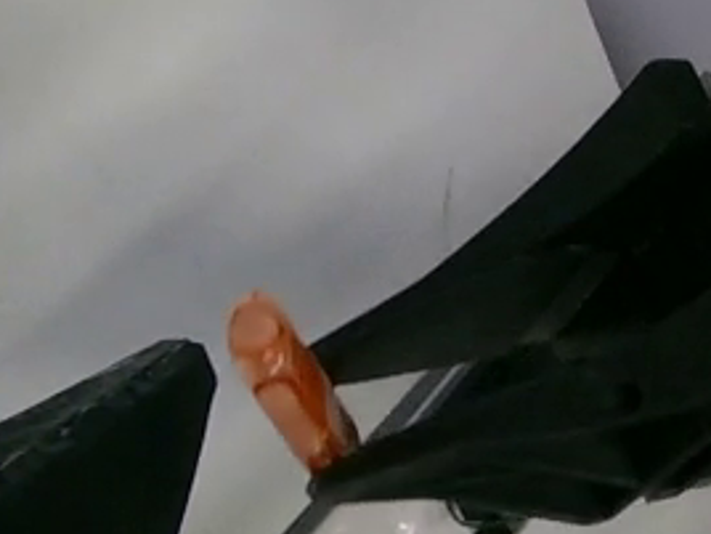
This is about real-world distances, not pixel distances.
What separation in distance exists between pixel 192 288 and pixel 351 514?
0.150 meters

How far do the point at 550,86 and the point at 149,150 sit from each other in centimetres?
33.1

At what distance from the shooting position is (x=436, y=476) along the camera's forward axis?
249 mm

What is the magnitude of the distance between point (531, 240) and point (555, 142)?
1.639 feet

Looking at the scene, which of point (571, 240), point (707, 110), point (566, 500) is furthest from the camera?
point (566, 500)

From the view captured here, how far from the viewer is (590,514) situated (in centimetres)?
26.5

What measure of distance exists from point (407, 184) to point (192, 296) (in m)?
0.164

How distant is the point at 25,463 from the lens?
0.339 ft

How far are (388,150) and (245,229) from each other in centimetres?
11.4

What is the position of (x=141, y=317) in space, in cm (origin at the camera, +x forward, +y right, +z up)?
(48.6, -9.4, -2.2)

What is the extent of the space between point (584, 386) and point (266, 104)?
35.2 cm

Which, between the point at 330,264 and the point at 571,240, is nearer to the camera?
the point at 571,240

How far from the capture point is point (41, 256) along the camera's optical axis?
45.5 centimetres

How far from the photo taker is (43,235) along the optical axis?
1.499ft

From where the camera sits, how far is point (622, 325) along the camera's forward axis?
262mm

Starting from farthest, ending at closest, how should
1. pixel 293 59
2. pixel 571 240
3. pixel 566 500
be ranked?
pixel 293 59, pixel 566 500, pixel 571 240

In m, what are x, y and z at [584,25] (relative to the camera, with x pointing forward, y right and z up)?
(0.759, 0.171, 0.180)

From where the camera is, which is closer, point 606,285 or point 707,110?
point 707,110

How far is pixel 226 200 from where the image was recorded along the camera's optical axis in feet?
1.718

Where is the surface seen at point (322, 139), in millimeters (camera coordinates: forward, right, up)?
(570, -16, 69)

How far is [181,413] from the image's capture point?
144mm

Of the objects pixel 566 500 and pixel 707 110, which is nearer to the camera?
pixel 707 110

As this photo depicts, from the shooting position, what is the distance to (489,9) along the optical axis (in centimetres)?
67.9
